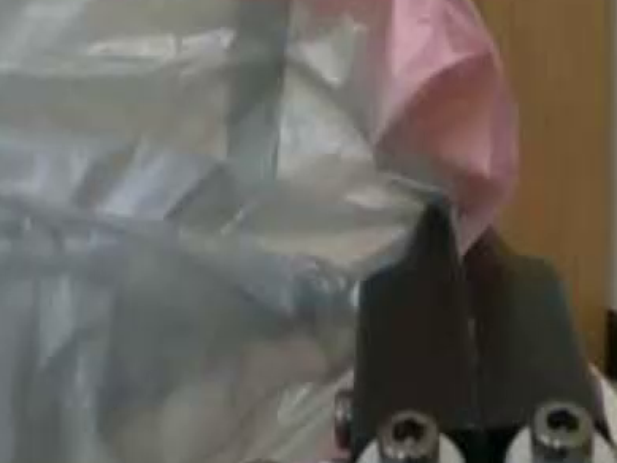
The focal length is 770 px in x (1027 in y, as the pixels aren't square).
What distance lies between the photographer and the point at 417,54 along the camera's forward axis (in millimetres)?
129

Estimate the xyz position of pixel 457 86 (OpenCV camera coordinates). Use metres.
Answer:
(0.025, -0.018, 0.127)

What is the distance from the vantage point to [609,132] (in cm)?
58.7

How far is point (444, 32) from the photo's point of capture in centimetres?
12.7

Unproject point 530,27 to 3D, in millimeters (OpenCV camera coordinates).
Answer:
(134, -92, 450)

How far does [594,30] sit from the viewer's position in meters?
0.530

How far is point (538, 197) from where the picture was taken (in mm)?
499

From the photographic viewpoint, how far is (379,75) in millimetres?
134

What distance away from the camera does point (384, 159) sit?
0.447 ft

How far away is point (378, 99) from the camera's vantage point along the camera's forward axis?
13.4 cm

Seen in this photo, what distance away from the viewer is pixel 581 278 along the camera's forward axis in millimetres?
594
